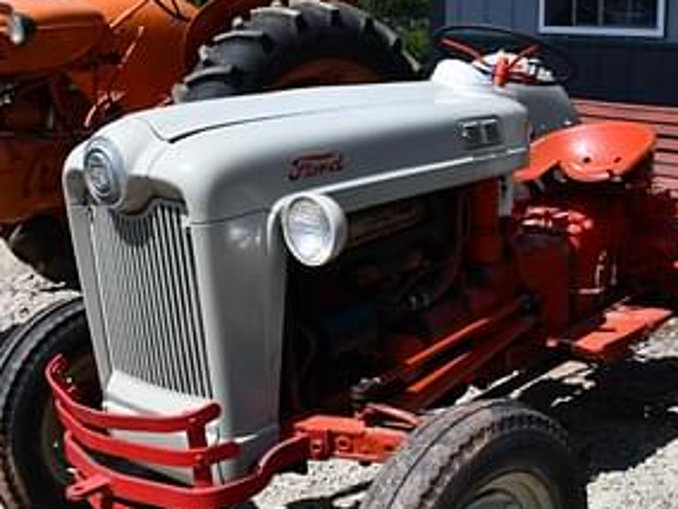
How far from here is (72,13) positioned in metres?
5.74

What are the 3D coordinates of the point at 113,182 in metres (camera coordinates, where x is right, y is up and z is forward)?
(-0.55, 0.17, 2.99)

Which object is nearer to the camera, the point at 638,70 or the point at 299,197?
the point at 299,197

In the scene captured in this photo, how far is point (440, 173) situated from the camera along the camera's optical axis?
352 cm

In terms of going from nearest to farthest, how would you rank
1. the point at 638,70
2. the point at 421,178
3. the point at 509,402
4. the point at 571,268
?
1. the point at 509,402
2. the point at 421,178
3. the point at 571,268
4. the point at 638,70

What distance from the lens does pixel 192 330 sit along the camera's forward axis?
3024mm

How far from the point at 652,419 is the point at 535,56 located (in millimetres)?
1664

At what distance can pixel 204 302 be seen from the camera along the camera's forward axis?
295 cm

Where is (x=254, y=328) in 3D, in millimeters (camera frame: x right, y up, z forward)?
(-209, -184, 3029)

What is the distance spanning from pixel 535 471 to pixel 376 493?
0.46m

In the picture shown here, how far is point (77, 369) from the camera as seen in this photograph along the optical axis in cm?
364

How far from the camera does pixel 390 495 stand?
2662 millimetres

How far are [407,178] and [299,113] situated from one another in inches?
13.9

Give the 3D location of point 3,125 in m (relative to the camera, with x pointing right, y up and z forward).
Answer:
(-1.53, 0.59, 5.67)

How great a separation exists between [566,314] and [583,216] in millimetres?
398

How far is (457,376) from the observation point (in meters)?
3.72

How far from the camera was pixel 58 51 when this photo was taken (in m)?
5.68

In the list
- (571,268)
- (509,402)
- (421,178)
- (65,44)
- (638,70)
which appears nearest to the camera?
(509,402)

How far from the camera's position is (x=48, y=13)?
5667 millimetres

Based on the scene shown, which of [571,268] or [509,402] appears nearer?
[509,402]

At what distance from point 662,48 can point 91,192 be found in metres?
6.17

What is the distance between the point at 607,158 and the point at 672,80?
4.16 meters

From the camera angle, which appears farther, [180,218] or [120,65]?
[120,65]
